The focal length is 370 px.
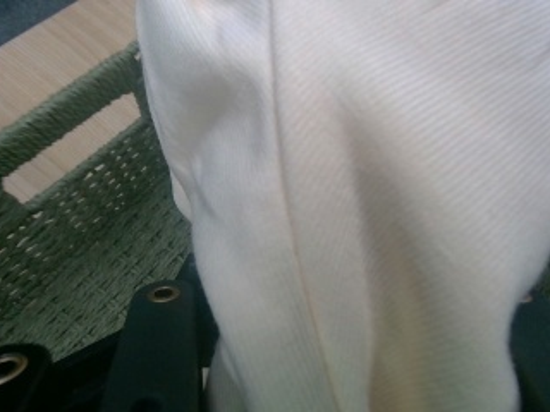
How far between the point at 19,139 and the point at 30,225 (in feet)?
0.197

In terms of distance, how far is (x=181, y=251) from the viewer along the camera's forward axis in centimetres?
25.7

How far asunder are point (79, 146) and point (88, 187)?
0.095m

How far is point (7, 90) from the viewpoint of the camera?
32.0 cm

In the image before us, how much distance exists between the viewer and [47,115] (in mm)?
167

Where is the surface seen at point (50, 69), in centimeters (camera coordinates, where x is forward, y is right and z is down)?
(33.0, -19.7, -12.0)

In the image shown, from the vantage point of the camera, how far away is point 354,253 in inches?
2.26

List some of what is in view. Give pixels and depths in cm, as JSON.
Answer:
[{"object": "cloth", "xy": [368, 206], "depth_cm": 5.6}]

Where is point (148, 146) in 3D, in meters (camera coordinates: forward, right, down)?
(0.243, -0.081, -0.038)

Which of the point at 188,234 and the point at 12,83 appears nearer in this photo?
the point at 188,234

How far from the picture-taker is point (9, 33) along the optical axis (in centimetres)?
109.9

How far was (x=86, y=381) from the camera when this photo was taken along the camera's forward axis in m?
0.072

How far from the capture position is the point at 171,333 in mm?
67

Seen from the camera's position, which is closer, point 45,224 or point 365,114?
point 365,114

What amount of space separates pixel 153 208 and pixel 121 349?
217 mm

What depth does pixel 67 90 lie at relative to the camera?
17.1cm

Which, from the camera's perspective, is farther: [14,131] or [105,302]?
[105,302]

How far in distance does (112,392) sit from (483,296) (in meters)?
0.056
